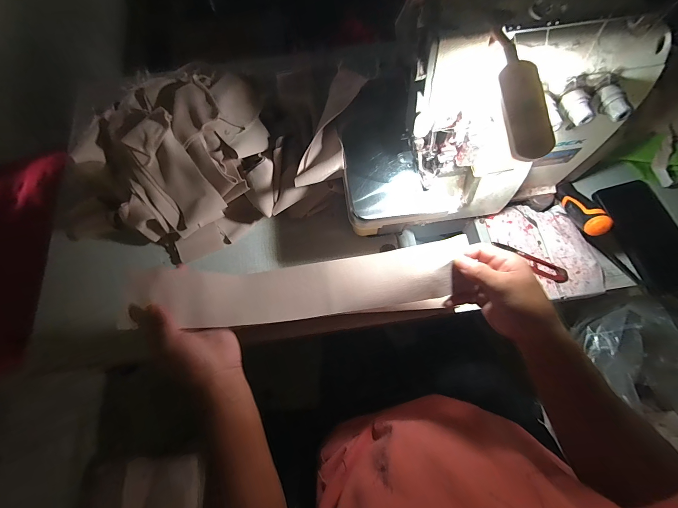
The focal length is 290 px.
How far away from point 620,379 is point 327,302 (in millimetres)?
396

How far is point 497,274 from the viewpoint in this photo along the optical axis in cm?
28.9

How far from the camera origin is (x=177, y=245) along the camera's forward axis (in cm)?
44.2

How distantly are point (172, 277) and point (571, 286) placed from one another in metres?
0.517

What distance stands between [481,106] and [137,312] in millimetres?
401

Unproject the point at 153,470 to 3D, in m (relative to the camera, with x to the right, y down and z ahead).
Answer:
(-0.304, 0.356, 0.484)

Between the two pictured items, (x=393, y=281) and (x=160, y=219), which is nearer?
(x=393, y=281)

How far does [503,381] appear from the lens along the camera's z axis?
46.7 centimetres

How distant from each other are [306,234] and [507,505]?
1.186 feet

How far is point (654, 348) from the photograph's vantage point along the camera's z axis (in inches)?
17.68

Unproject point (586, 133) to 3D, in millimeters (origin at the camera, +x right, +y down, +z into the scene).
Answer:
(287, -140, 341)

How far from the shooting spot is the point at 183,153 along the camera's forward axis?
1.289 feet

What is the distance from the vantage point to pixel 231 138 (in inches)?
15.51

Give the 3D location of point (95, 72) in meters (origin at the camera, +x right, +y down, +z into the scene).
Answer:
(-1.072, -0.796, 1.296)

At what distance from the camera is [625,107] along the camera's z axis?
0.868 feet

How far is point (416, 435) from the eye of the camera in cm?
36.4

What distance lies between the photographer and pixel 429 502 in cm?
26.0

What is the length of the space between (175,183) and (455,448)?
1.571 feet

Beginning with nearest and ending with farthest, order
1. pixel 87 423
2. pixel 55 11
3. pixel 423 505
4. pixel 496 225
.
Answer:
pixel 423 505, pixel 496 225, pixel 87 423, pixel 55 11

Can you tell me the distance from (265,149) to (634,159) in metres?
0.548

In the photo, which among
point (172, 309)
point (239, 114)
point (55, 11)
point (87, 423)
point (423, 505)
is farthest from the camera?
point (55, 11)

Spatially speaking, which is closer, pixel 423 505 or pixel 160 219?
pixel 423 505

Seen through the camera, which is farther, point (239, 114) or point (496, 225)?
point (496, 225)
